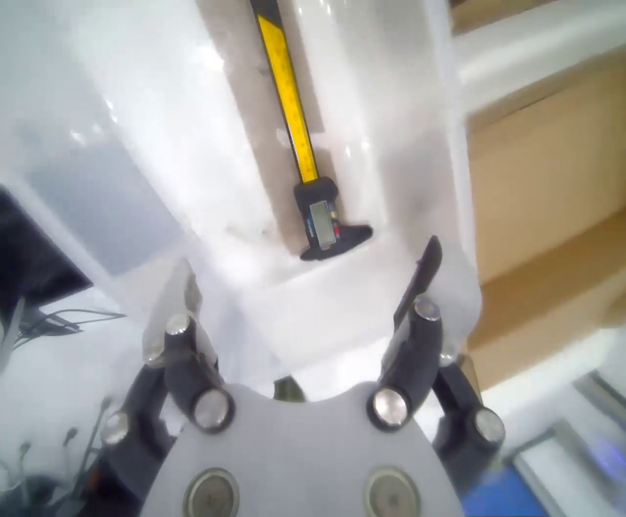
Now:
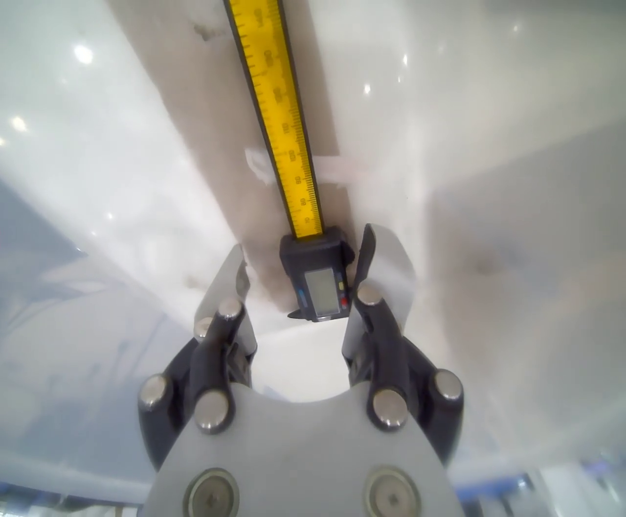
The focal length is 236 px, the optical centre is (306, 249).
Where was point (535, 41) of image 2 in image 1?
[416, 71]
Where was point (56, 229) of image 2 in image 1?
[147, 182]
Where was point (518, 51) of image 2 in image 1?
[408, 76]
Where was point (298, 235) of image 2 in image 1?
[304, 180]
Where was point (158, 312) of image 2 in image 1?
[199, 257]
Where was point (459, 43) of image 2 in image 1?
[377, 75]
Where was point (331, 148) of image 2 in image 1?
[320, 127]
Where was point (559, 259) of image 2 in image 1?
[479, 207]
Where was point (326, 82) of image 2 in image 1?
[317, 94]
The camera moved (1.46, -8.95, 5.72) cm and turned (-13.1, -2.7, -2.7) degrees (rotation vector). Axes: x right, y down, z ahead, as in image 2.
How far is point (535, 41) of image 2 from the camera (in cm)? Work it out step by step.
Match in image 1: (416, 71)
Lens distortion: too large to triangulate
Depth ≈ 7.3 cm
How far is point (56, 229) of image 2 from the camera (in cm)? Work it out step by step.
Match in image 1: (147, 182)
Lens distortion: too large to triangulate
Depth ≈ 11.4 cm
